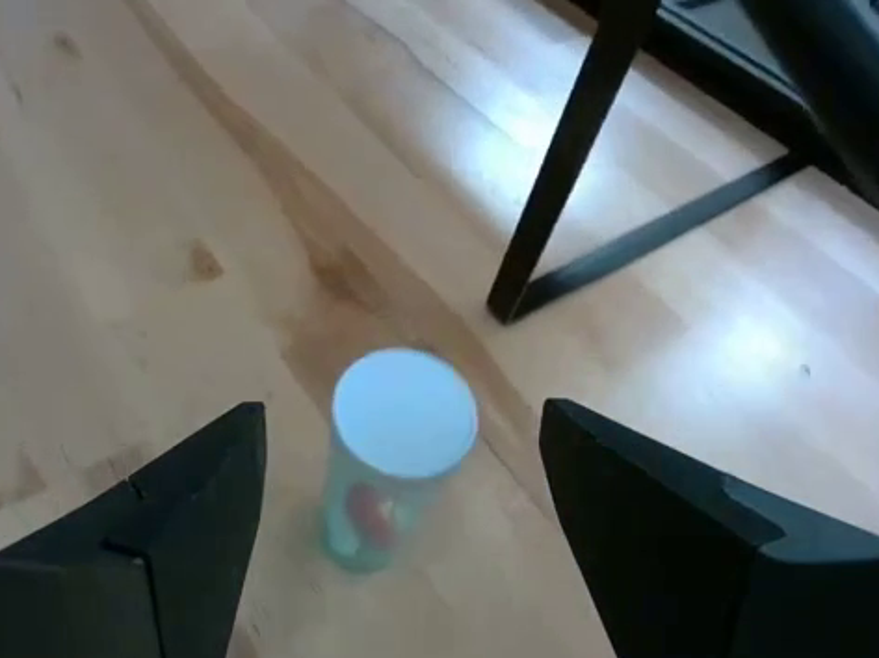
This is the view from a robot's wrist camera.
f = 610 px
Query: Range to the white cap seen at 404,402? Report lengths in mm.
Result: 106 millimetres
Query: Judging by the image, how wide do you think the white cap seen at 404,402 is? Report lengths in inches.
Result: 1.0 inches
